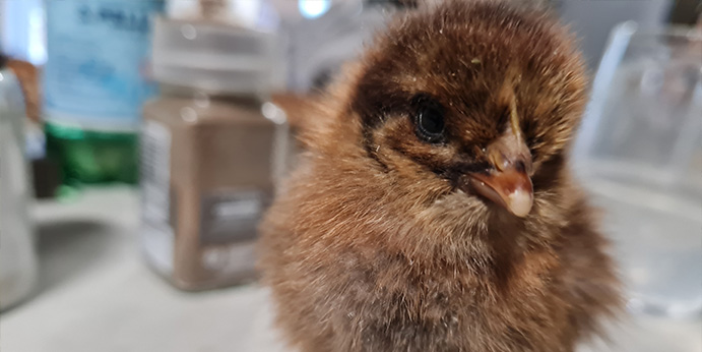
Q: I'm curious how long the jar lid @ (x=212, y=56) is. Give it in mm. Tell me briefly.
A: Estimated 41 mm.
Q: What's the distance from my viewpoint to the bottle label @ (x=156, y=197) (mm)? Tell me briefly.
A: About 231 mm from the camera.
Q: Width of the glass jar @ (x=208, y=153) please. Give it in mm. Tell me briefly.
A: roughly 50 mm
